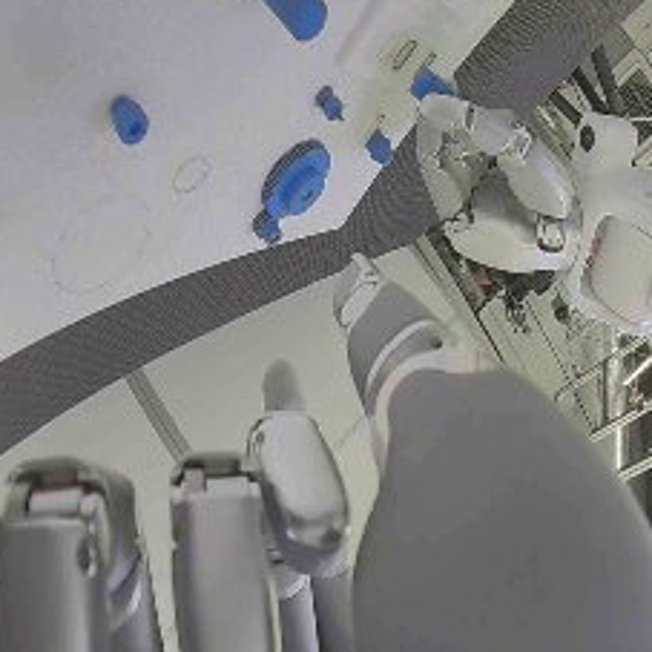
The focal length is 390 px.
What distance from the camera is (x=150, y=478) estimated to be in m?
0.982

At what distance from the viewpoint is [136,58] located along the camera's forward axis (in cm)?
14.5

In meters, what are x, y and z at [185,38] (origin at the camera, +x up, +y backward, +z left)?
(0.106, -0.160, 0.065)

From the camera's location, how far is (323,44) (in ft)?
0.747

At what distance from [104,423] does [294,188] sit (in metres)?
0.925

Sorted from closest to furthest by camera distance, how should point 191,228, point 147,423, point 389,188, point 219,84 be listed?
1. point 219,84
2. point 191,228
3. point 389,188
4. point 147,423

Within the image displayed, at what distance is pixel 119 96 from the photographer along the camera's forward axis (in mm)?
152

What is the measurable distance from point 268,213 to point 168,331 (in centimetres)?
13.3

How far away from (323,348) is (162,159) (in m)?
1.252

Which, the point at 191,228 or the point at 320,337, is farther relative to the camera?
the point at 320,337

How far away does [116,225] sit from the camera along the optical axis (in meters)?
0.218

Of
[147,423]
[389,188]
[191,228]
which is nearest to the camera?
[191,228]

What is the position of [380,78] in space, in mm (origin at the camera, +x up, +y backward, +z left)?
(152, -281, -36)

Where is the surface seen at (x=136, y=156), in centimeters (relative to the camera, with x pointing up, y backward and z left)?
(7.5, -19.4, 10.0)

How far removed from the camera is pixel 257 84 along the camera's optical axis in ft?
0.719

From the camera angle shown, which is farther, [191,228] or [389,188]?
[389,188]

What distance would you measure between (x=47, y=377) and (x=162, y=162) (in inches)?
6.20

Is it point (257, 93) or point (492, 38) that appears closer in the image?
point (257, 93)

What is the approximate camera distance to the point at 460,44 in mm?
307

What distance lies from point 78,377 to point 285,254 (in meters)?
0.235

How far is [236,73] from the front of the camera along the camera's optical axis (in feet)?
0.663

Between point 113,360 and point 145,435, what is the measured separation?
31.67 inches

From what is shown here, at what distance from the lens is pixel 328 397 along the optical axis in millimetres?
1372
